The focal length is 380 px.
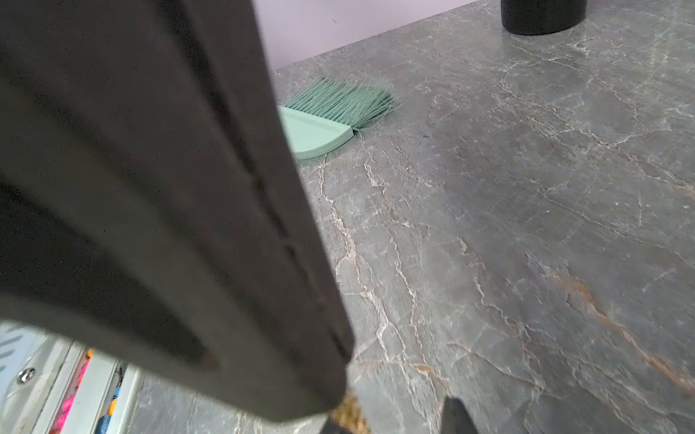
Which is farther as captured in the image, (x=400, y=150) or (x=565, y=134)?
(x=400, y=150)

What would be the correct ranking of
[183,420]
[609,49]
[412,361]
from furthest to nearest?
[609,49] > [183,420] > [412,361]

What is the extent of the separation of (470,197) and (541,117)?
4.00 inches

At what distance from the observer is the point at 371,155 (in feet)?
1.069

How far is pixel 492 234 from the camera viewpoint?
227 mm

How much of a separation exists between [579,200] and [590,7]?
0.303m

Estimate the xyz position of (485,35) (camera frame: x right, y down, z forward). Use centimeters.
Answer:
(16.2, -19.8, 42.5)

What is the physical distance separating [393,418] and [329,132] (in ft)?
0.805

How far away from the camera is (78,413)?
24.0cm

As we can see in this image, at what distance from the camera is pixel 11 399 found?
0.871ft

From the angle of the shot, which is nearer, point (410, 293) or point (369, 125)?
point (410, 293)

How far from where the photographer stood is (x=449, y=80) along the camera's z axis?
37.6cm

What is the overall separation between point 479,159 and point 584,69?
0.146m

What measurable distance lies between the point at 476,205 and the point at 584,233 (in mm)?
67

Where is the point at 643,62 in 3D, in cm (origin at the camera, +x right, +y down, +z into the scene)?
(25.6, -12.5, 29.8)

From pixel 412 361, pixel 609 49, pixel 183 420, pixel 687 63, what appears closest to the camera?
pixel 412 361

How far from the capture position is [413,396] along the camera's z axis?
17.8 centimetres

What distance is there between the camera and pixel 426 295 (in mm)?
213

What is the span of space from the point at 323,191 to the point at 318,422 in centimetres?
16.9

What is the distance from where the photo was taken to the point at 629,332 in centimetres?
16.2

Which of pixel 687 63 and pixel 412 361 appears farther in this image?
pixel 687 63

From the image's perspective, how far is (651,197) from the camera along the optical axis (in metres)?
0.206

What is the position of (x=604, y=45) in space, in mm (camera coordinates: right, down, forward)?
(245, -153, 333)
